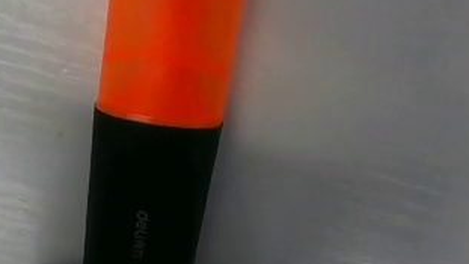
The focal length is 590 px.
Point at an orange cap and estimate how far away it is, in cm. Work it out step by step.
Position in the image: (175, 3)
Edge pixels: (106, 29), (233, 48)
Apparent size = √((233 - 106)² + (48 - 29)²) = 128 px
Real size ≈ 2.6 cm
Depth = focal length × real size / apparent size = 590 × 2.6 / 128 = 12.0 cm
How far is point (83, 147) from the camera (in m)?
0.14
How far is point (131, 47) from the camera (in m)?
0.12
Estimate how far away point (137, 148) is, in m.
0.12
